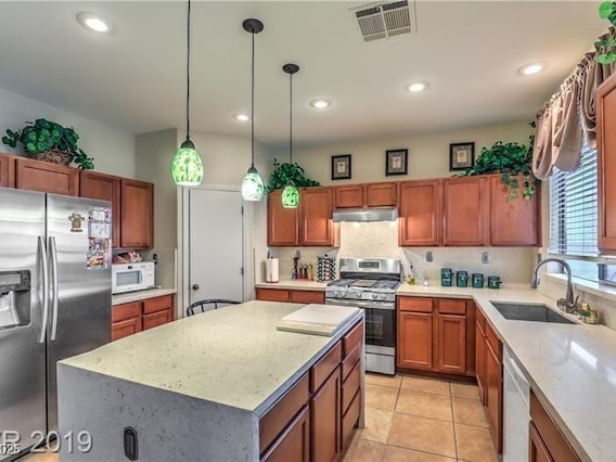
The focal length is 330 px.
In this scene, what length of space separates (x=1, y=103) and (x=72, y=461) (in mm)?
2976

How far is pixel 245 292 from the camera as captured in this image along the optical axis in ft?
13.6

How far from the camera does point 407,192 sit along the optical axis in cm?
386

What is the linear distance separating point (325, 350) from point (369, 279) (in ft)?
8.24

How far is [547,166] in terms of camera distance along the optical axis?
2.66 metres

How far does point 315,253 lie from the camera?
15.0 feet

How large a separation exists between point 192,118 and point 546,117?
3284 millimetres

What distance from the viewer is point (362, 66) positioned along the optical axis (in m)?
2.46

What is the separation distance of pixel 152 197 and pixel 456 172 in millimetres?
3637

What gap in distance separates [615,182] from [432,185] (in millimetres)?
2365

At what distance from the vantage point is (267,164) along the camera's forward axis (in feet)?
15.2

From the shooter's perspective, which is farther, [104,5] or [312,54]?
[312,54]

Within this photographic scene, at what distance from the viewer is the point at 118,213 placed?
3512 millimetres

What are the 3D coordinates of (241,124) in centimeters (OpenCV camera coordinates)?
(-75, -120, 370)

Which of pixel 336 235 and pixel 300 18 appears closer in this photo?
pixel 300 18

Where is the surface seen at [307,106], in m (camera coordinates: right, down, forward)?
(-0.01, -1.21, 3.22)

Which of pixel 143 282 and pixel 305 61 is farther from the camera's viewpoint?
pixel 143 282

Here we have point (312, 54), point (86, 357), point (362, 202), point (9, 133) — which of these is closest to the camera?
point (86, 357)

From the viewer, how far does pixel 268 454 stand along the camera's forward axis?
122 centimetres

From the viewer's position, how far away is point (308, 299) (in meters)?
3.95

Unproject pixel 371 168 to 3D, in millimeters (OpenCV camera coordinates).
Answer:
(834, -820, 4332)

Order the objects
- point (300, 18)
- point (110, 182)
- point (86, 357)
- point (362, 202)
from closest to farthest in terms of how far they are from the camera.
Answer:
point (86, 357)
point (300, 18)
point (110, 182)
point (362, 202)

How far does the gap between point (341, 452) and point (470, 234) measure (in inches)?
100
